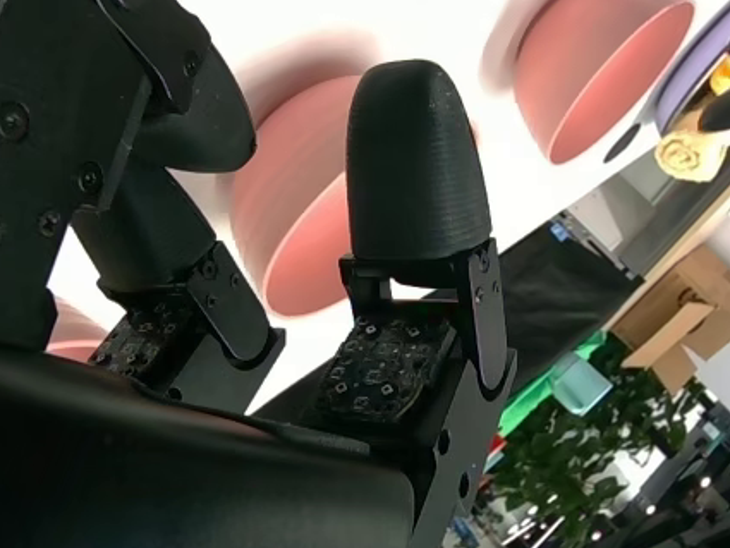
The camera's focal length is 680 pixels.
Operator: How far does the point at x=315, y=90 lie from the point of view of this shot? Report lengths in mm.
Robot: 306 mm
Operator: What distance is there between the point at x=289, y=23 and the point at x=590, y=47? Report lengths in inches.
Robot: 7.2 in
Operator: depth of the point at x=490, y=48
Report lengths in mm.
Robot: 406 mm
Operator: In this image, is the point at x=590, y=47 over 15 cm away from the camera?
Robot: Yes
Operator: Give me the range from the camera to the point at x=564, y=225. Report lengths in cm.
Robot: 117.0 cm
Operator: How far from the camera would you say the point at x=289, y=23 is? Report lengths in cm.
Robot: 26.9 cm
